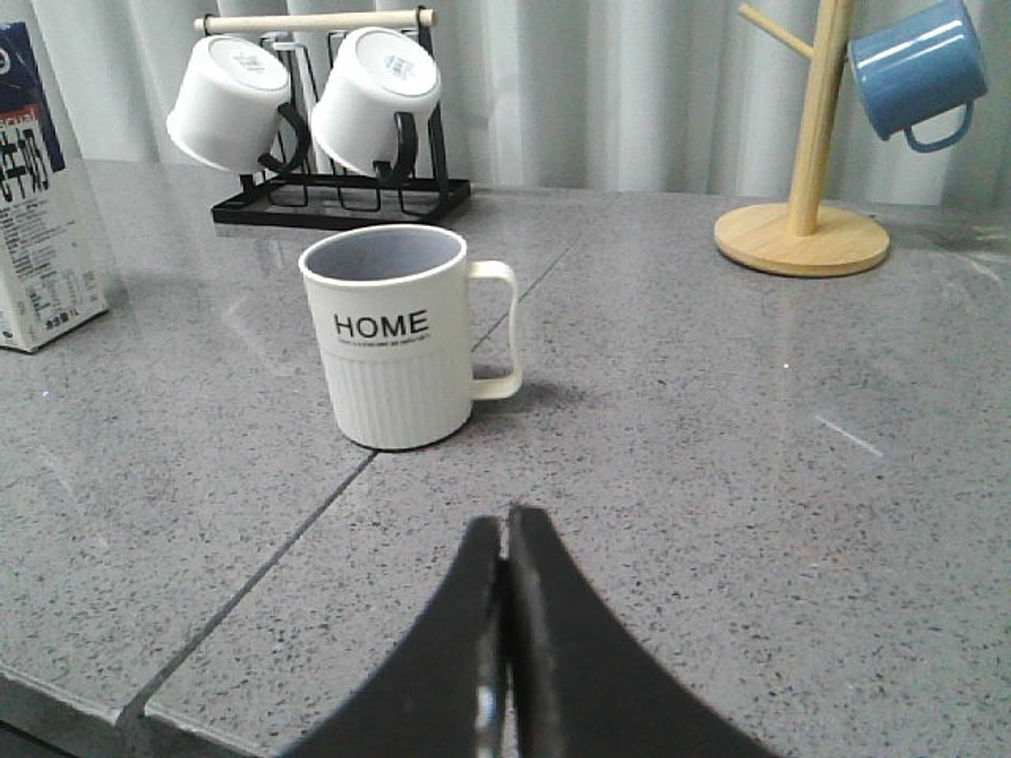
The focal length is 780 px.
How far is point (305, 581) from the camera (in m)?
0.32
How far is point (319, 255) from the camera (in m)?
0.40
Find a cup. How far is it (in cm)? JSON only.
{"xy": [384, 285], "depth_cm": 35.2}
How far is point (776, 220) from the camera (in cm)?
62.9
